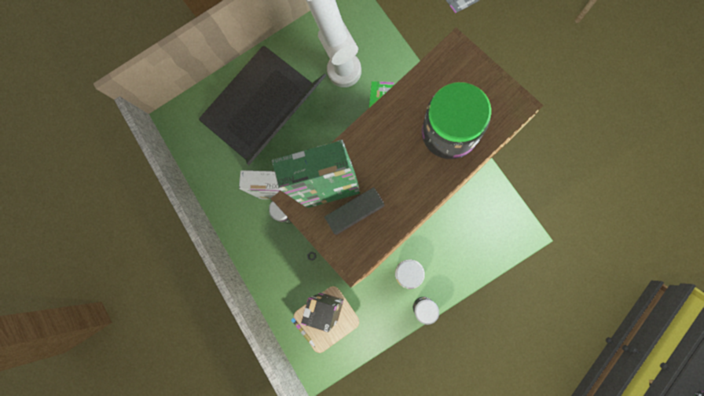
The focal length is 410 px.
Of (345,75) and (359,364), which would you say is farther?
(345,75)

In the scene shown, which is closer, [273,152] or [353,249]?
[353,249]

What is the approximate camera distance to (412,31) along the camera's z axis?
230.3cm

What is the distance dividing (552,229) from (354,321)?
1371 millimetres

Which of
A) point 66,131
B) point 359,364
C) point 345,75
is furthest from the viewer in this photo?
point 66,131

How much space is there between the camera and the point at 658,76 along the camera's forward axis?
214.3cm

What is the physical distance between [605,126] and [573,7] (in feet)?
2.248

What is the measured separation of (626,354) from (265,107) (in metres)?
1.793

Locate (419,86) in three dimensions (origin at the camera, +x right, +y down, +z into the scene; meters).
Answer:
(0.113, -0.186, 0.681)

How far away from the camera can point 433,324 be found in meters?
2.054

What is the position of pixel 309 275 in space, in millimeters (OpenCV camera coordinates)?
(-133, 245, 1300)

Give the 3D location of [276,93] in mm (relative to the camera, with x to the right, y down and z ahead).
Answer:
(-254, -356, 1391)

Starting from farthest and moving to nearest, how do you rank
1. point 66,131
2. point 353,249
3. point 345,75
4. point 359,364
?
point 66,131, point 345,75, point 359,364, point 353,249

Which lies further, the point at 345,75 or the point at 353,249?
the point at 345,75

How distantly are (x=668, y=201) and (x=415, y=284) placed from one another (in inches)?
65.54

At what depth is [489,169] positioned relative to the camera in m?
1.302

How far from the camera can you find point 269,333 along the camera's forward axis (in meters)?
1.256

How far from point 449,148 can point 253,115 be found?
3.101ft

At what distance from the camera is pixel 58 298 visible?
2.247m

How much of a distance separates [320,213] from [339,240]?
0.175 ft

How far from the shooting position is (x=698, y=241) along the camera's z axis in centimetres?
200.4

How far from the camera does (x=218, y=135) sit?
4.551 feet

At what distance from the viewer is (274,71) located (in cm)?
140.4
